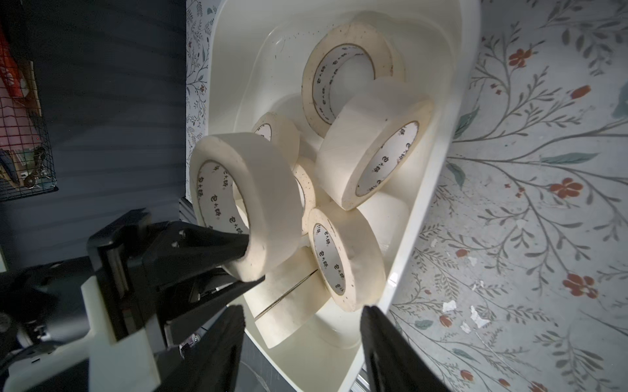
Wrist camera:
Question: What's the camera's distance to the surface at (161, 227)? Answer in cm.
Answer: Approx. 17.8 cm

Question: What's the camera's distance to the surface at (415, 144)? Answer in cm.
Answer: Approx. 23.4 cm

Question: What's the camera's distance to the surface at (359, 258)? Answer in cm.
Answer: Approx. 21.0 cm

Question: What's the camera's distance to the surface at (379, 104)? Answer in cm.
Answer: Approx. 16.0 cm

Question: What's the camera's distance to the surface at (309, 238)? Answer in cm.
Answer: Approx. 33.3 cm

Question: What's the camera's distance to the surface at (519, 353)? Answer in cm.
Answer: Approx. 21.3 cm

